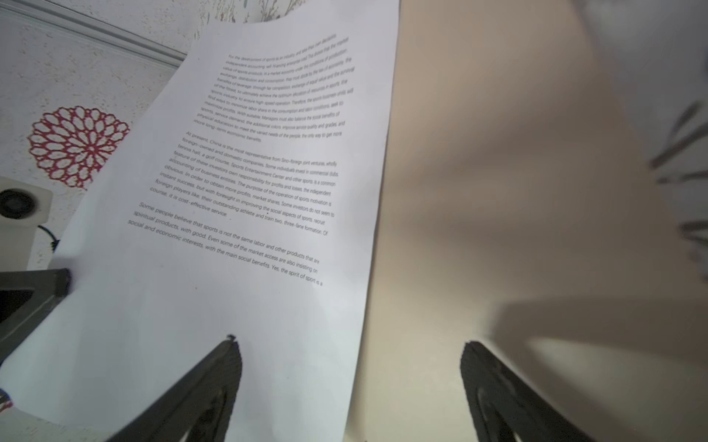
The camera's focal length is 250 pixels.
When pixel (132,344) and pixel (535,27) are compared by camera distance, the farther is pixel (132,344).
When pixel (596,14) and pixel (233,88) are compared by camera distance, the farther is pixel (233,88).
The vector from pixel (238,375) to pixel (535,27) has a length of 16.6cm.
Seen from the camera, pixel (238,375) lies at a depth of 9.5cm.
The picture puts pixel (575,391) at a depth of 8.3cm.
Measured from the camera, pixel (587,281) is 8.1cm away.
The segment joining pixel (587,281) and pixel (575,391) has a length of 3.5cm.
